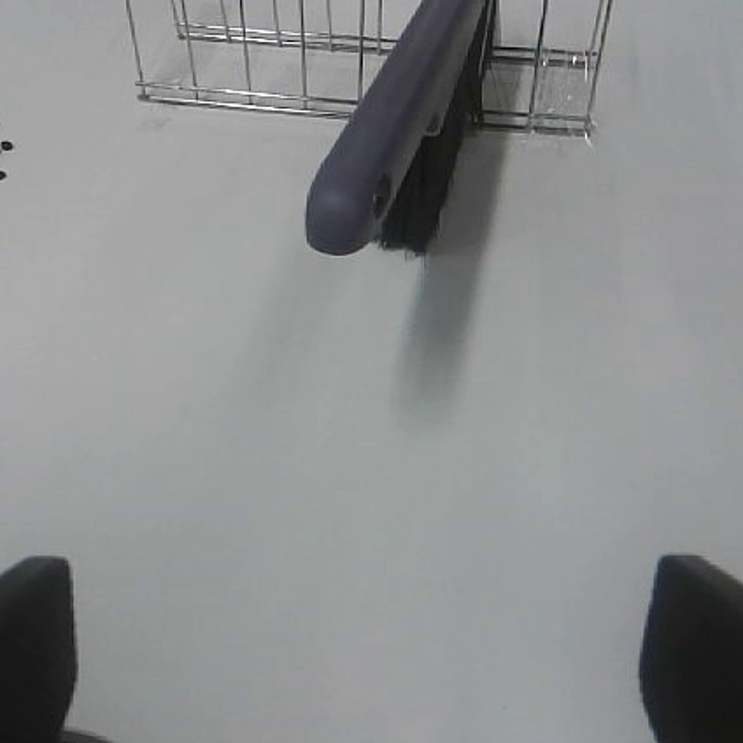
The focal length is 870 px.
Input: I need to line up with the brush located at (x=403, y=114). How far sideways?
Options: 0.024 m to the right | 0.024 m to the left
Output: 0.024 m to the right
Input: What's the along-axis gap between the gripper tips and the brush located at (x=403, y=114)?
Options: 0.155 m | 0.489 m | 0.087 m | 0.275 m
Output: 0.275 m
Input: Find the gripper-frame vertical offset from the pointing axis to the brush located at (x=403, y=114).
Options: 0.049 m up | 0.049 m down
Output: 0.049 m up
